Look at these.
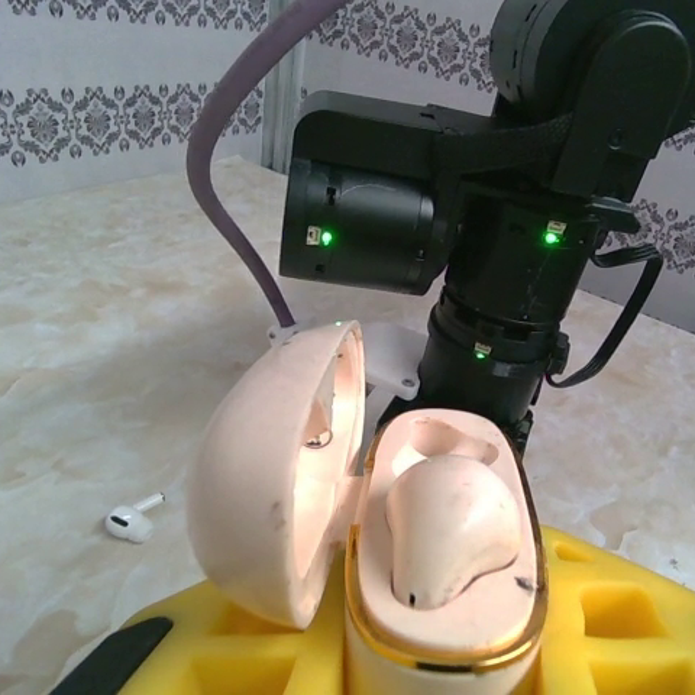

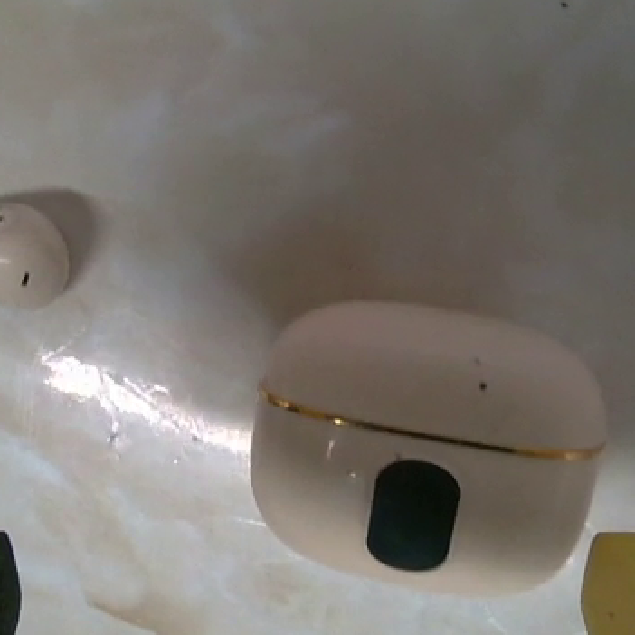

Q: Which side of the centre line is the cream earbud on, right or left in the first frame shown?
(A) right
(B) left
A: A
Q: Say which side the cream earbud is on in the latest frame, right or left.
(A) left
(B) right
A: A
